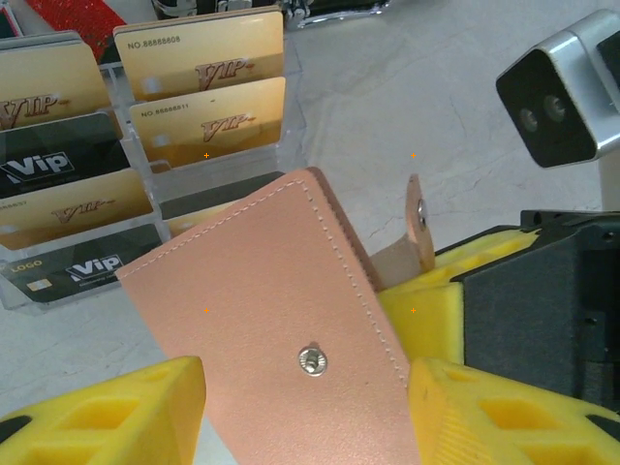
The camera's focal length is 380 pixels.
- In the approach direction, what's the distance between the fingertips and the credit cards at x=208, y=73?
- roughly 158 millimeters
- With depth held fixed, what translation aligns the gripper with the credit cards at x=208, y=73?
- 53 millimeters to the left and 60 millimeters up
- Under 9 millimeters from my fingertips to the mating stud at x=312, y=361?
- nope
